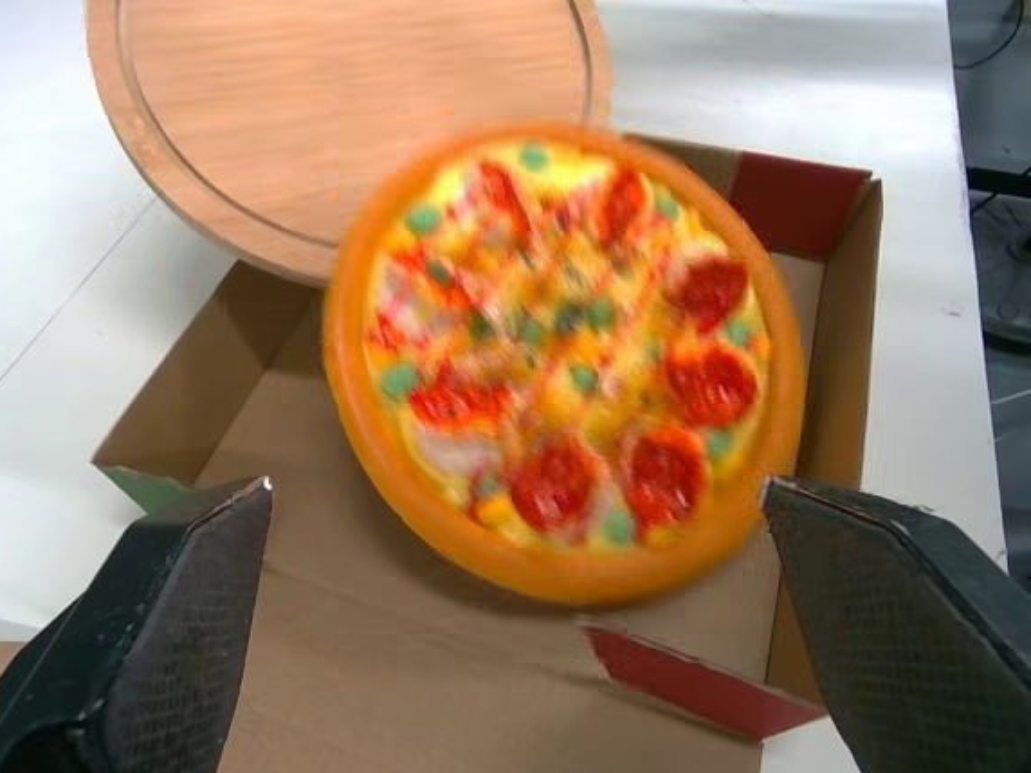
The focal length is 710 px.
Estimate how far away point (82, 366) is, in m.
0.31
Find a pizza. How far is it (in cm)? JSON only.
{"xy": [565, 352], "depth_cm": 23.1}
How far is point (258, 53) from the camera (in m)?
0.26
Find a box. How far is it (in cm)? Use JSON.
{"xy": [428, 716], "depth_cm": 21.8}
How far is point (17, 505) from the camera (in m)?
0.27
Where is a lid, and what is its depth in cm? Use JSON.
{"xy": [264, 116], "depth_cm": 25.0}
